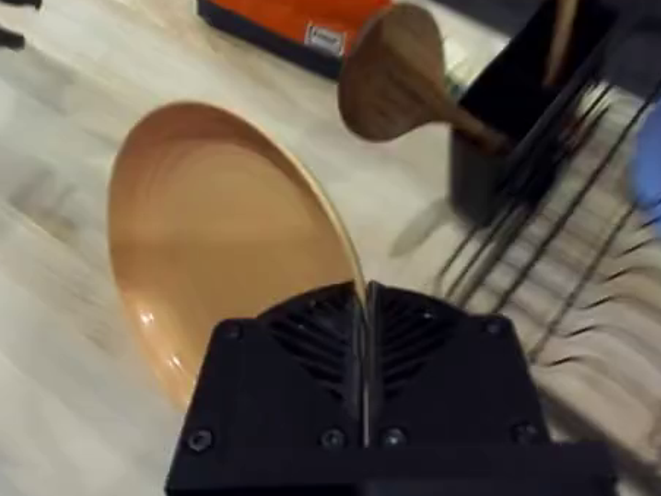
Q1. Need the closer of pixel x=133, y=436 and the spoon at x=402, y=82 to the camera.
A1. The spoon at x=402, y=82

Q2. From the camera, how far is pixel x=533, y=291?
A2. Roughly 42.7 cm

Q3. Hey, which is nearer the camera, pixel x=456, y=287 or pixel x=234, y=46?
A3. Pixel x=456, y=287

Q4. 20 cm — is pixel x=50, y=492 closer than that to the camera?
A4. No

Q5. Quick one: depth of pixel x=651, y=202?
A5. Roughly 42.8 cm

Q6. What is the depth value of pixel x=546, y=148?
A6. Roughly 40.1 cm

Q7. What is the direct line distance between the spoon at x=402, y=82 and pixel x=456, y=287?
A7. Roughly 20.7 cm

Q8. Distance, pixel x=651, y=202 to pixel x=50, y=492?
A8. Roughly 51.1 cm

